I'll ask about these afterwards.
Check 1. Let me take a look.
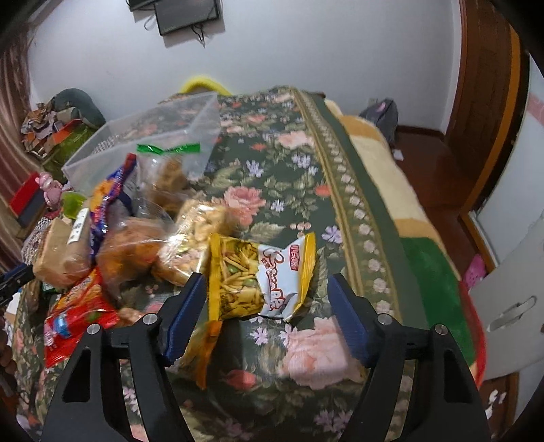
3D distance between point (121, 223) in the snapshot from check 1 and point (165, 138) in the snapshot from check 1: 4.4 inches
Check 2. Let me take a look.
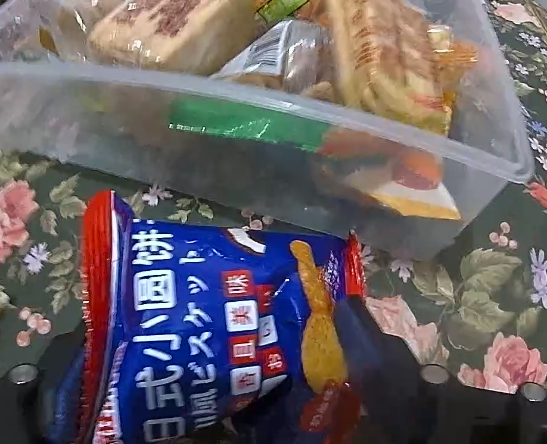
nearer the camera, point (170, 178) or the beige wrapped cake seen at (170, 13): the beige wrapped cake seen at (170, 13)
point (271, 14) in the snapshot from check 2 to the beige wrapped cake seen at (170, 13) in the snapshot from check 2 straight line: 2.6 inches
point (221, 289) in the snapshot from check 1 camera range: 5.6 inches
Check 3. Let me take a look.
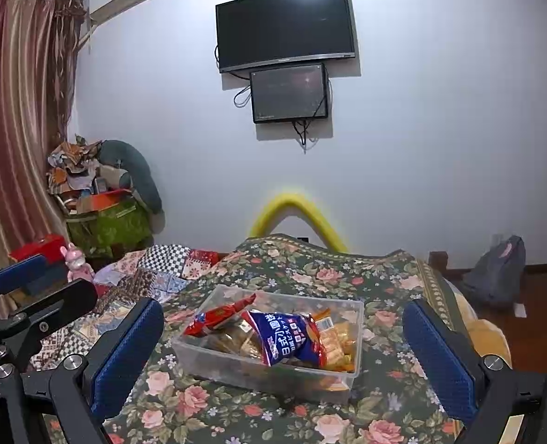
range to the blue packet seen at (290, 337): 12.4 inches
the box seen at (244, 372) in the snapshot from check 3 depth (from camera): 13.6 inches
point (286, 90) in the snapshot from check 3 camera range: 52.6 inches
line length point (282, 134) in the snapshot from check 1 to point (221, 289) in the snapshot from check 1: 10.3 inches
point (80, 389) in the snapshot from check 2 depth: 2.7 inches
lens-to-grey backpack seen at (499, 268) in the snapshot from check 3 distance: 43.1 inches
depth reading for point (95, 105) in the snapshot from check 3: 68.4 inches
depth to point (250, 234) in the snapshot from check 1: 7.5 inches
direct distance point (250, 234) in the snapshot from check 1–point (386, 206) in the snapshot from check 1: 5.6 inches
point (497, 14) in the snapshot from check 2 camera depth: 12.2 inches
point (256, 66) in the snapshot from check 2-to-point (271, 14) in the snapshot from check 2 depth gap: 1.5 inches
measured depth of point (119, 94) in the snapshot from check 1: 42.0 inches
